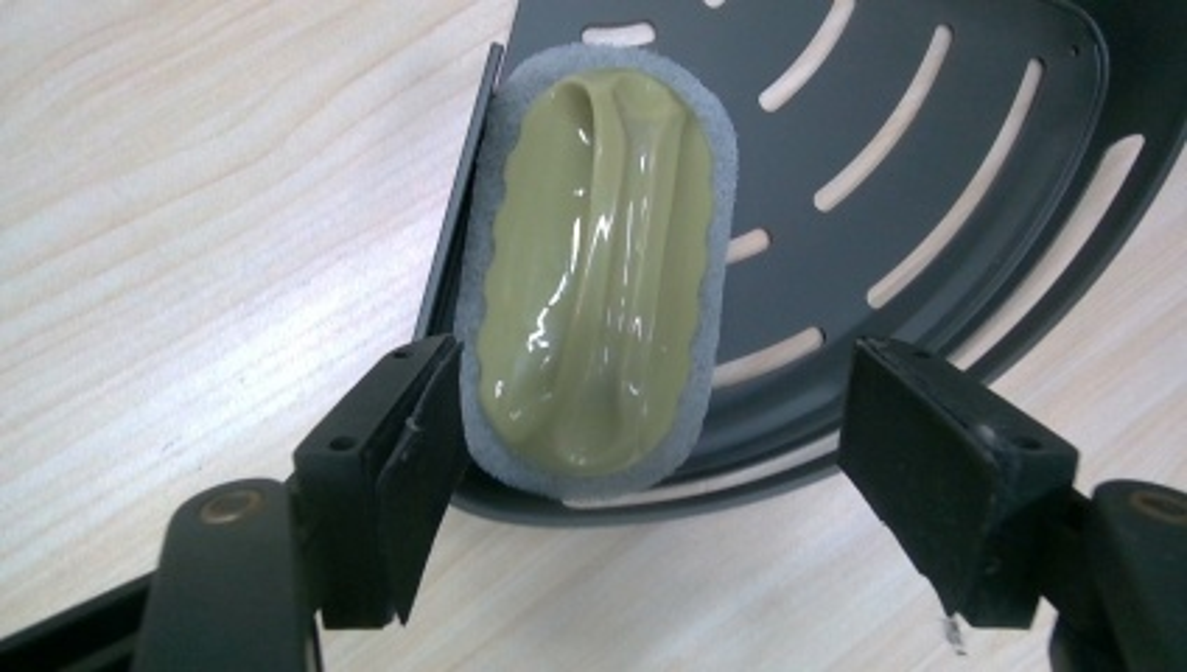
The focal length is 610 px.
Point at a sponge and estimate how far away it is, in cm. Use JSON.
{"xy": [608, 155], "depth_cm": 16.2}
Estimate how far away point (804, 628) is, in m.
0.220
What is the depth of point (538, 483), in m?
0.176
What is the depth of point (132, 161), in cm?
18.3
